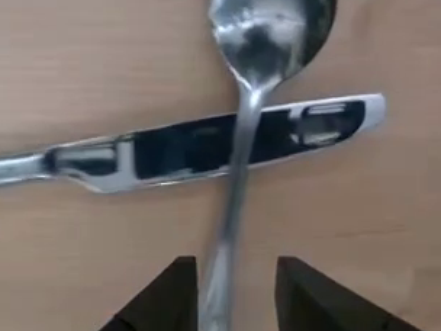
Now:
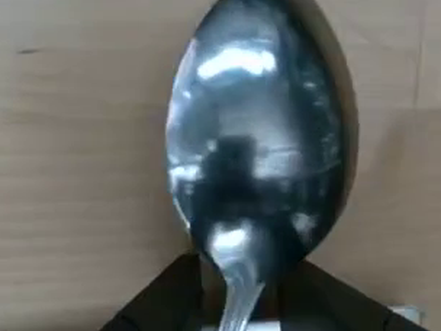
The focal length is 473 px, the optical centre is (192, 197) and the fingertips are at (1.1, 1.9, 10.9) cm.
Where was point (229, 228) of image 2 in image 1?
[254, 73]
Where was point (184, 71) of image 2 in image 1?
out of view
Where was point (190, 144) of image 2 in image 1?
[229, 17]
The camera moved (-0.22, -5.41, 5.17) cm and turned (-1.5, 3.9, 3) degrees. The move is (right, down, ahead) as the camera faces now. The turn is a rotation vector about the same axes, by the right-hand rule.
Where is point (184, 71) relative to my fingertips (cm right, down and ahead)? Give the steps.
Match in image 1: out of view, so can't triangulate
Estimated depth: about 9.0 cm
Right of the camera = (x - centre x) * depth / focal length = (184 - 192) * 9.0 / 473 = -0.2 cm
Down from the camera = (y - centre y) * depth / focal length = (71 - 197) * 9.0 / 473 = -2.4 cm
From the fingertips = (right, down, depth) - fingertips = (-0.2, -2.4, 9.0) - (1.1, 1.9, 10.9) = (-1.3, -4.3, -1.9) cm
If I closed now, would that point be between the fingertips? no
